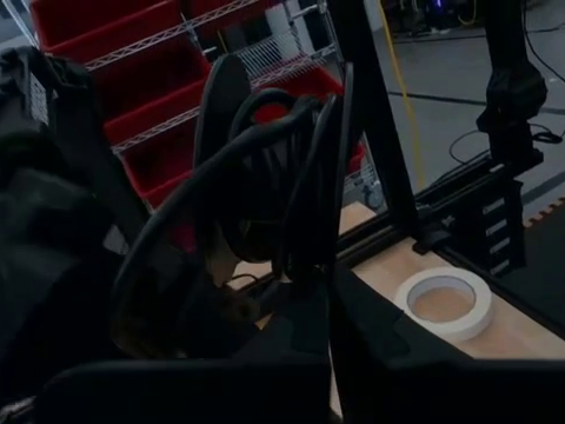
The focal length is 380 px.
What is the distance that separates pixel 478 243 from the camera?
2.095 ft

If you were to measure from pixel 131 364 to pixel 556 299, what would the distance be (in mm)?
1495

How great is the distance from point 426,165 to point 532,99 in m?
1.785

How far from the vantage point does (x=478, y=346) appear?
40.1 cm

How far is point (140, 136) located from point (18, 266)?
1.664 meters

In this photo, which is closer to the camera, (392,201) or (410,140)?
(392,201)

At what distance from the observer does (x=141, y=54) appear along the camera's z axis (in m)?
1.607

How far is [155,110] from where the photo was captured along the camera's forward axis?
1649 millimetres

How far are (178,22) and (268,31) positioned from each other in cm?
62.1

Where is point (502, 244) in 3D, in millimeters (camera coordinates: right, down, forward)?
(390, 58, 655)

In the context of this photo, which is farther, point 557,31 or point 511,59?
point 557,31

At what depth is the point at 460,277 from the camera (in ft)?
1.540

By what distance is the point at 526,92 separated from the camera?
22.20 inches

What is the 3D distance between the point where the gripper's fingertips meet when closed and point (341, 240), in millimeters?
535

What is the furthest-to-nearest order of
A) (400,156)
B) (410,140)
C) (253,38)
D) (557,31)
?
(557,31) > (410,140) > (253,38) > (400,156)

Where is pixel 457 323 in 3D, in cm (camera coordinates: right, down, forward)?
(19.6, 12.5, 41.6)

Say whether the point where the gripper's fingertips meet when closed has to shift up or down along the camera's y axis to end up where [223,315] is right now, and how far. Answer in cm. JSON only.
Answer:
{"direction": "down", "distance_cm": 3.0}

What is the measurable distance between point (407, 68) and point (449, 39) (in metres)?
0.982

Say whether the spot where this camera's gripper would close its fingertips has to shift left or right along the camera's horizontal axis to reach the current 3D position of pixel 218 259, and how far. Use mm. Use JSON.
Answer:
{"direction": "left", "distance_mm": 36}

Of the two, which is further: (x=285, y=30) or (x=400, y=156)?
(x=285, y=30)

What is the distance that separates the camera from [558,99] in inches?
91.95

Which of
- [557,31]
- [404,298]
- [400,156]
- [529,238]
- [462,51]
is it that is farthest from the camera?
[462,51]

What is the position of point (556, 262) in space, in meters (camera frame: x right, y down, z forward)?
(0.989, 0.181, 1.320)

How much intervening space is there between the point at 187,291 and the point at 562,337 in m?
0.393

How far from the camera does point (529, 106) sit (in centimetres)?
57.8

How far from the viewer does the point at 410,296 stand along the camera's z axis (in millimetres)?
484

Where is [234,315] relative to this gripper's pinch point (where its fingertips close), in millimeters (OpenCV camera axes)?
(-38, 30, 75)
